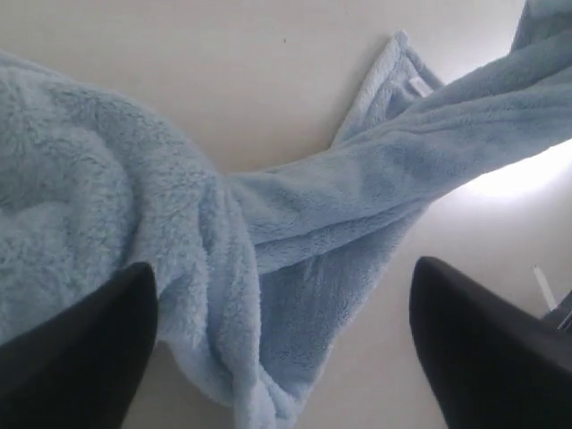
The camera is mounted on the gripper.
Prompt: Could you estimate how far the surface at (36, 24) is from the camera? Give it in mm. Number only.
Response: 254

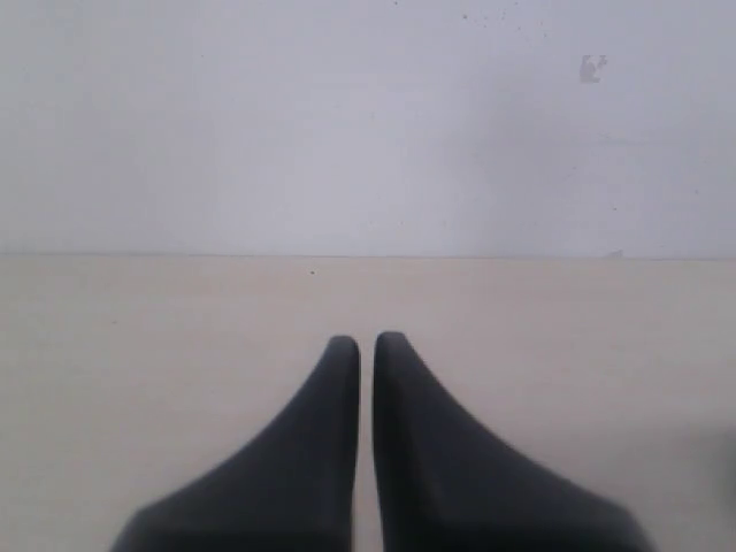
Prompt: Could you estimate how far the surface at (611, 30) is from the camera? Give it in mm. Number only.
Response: 613

